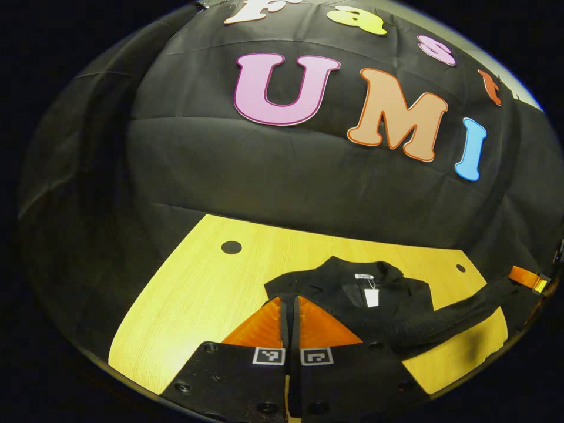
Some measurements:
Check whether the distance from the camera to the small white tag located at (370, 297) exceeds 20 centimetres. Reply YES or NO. YES
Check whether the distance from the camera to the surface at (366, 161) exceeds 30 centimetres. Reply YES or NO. YES
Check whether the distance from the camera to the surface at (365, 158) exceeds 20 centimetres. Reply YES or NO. YES
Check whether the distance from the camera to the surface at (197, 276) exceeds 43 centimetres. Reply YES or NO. NO
